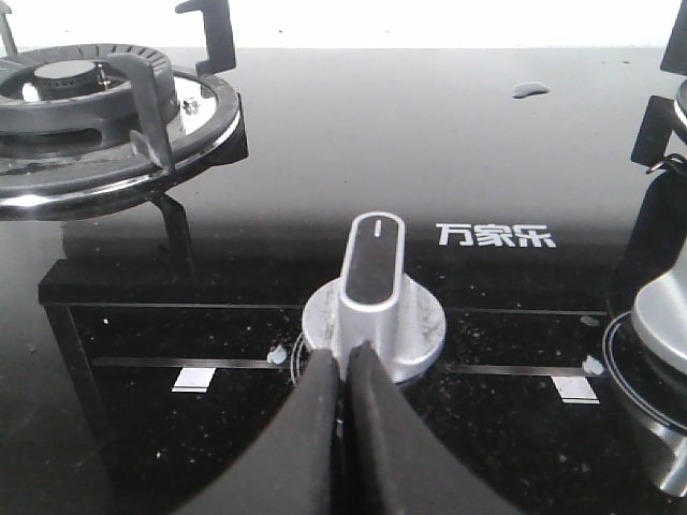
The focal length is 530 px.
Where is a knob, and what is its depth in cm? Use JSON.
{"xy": [373, 305], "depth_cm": 13.0}
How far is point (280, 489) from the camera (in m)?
0.064
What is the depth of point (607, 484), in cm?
13.3
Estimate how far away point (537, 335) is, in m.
0.176
